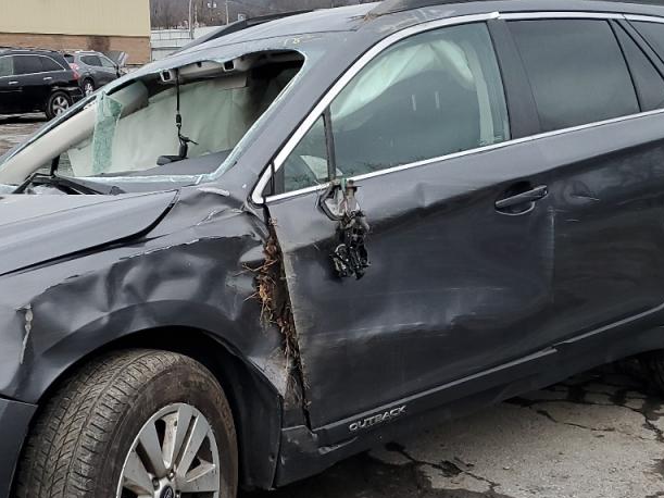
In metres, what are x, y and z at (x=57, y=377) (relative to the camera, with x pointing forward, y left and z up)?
(2.60, 0.67, -0.31)

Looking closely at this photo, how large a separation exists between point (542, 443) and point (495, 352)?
81cm

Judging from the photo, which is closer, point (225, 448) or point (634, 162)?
point (225, 448)

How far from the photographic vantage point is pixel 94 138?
4099 millimetres

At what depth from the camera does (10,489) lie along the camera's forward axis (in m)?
2.54

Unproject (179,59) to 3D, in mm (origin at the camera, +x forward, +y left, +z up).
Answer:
(3983, 555, 688)

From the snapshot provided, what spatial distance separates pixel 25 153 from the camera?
4.22 meters

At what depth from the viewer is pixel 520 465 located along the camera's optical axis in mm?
4097

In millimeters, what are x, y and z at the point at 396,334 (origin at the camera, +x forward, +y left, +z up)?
(3362, -193, -262)

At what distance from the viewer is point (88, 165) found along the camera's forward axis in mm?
4004

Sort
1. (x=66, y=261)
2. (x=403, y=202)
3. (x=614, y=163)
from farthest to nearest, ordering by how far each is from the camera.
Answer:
(x=614, y=163), (x=403, y=202), (x=66, y=261)

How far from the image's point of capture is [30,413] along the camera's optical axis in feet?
8.32

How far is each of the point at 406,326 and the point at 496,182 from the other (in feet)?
2.06

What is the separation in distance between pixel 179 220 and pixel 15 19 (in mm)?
32919

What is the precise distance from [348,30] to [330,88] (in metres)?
0.31

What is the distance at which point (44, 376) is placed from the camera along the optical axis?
2.57 meters

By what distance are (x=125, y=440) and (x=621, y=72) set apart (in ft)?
8.73

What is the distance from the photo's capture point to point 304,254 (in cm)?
315

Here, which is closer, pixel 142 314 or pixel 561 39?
pixel 142 314

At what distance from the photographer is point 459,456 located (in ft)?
13.7

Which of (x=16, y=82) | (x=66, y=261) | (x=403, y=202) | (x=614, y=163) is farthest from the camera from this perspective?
(x=16, y=82)

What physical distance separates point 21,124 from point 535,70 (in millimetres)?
20820

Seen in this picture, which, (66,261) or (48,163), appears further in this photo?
(48,163)
